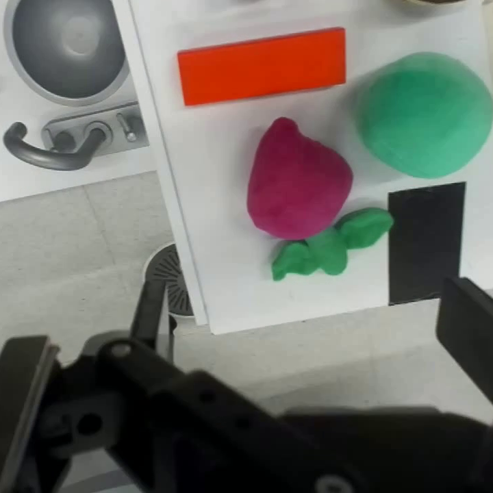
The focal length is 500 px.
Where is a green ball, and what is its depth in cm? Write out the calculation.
Position in the image: (424, 108)
Edges: (376, 75), (475, 154)
Apparent size = sqrt((475 - 376)**2 + (154 - 75)**2) = 127 px
Real size ~ 6.5 cm
Depth = focal length * real size / apparent size = 500 * 6.5 / 127 = 25.6 cm
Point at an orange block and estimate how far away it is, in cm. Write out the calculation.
Position in the image: (296, 62)
Edges: (180, 79), (345, 55)
Apparent size = sqrt((345 - 180)**2 + (79 - 55)**2) = 167 px
Real size ~ 9.1 cm
Depth = focal length * real size / apparent size = 500 * 9.1 / 167 = 27.2 cm
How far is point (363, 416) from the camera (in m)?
0.10
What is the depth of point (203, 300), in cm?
35.4
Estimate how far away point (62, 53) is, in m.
0.66
